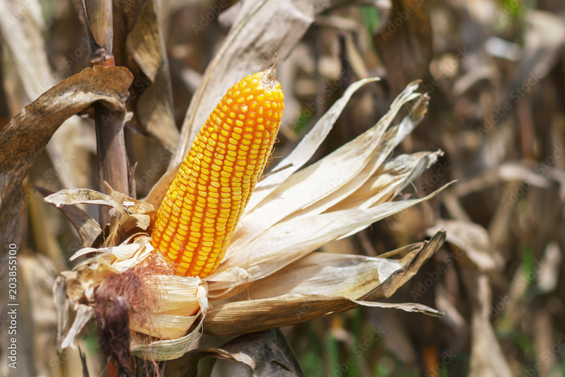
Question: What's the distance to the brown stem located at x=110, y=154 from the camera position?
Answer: 36.1 centimeters

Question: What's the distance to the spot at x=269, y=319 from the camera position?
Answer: 36.3 centimeters

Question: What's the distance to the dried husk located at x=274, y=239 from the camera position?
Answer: 38.2 centimeters

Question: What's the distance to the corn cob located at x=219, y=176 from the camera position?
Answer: 33.4 centimeters

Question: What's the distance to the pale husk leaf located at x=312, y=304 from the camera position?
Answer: 35.1 centimeters

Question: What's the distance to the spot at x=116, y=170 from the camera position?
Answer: 36.4 centimeters

